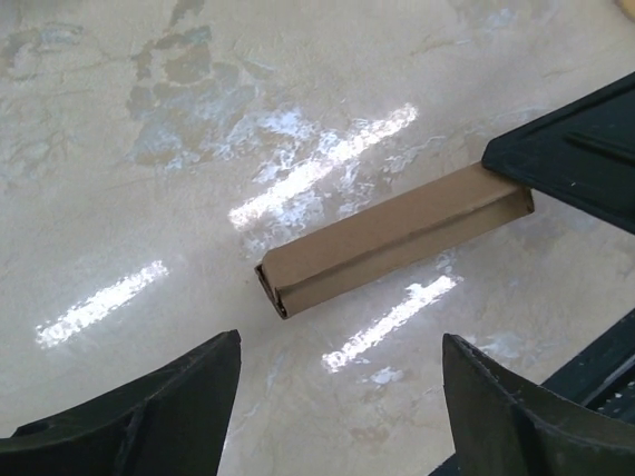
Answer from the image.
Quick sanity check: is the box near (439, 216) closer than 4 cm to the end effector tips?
no
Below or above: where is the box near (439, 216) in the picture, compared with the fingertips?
above
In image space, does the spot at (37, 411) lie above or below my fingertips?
below
